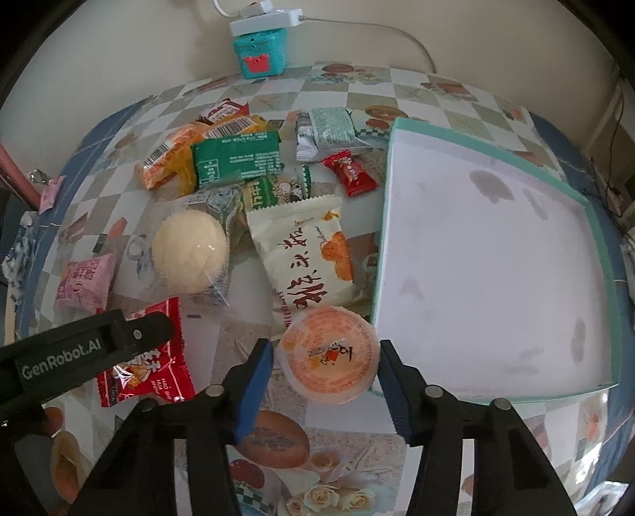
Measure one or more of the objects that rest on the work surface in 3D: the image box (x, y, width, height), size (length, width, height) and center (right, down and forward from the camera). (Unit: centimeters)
1. round bread in plastic: [152, 210, 77, 84]; [5.1, 4.9, 4.3]; [-8.3, -0.2, 15.3] cm
2. red snack packet: [323, 150, 55, 46]; [4.3, 2.8, 1.6]; [2.7, -7.0, 19.3] cm

